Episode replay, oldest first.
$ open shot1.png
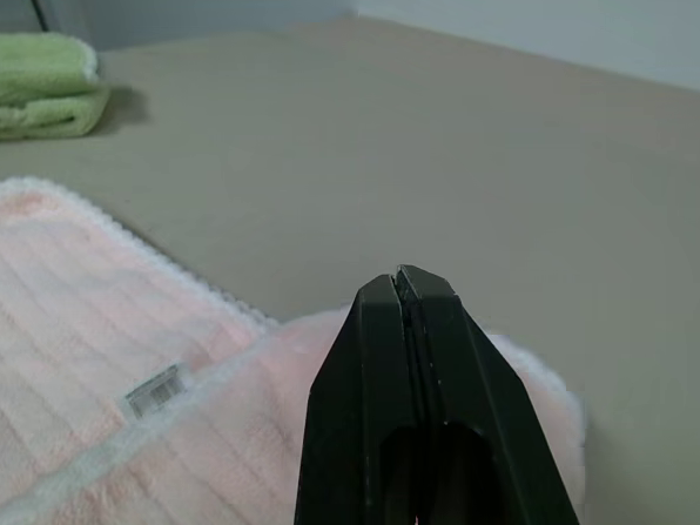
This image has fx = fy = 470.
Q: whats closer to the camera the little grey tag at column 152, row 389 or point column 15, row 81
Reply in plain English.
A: That's the little grey tag at column 152, row 389.
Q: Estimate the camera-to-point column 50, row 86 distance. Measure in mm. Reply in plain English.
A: Looks like 366 millimetres.
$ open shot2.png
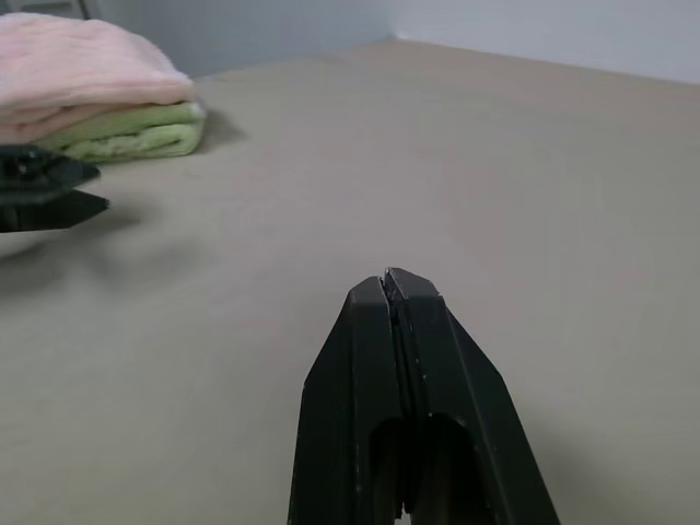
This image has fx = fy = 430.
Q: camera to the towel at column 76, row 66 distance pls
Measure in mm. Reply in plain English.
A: Roughly 366 millimetres.
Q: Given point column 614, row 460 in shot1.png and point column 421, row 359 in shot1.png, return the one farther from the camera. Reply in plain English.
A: It would be point column 614, row 460 in shot1.png.
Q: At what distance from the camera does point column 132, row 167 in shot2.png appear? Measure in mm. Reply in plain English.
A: Approximately 388 millimetres.
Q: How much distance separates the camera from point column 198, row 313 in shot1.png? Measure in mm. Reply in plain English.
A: Depth: 214 millimetres.
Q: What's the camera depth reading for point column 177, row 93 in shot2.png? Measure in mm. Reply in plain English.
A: About 386 millimetres from the camera.
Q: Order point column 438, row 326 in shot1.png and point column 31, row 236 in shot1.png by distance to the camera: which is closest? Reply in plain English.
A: Closer: point column 438, row 326 in shot1.png
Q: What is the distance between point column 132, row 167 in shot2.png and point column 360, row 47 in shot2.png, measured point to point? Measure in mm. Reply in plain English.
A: 550 millimetres
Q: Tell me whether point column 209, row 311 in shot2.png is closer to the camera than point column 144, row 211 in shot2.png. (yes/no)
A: Yes.
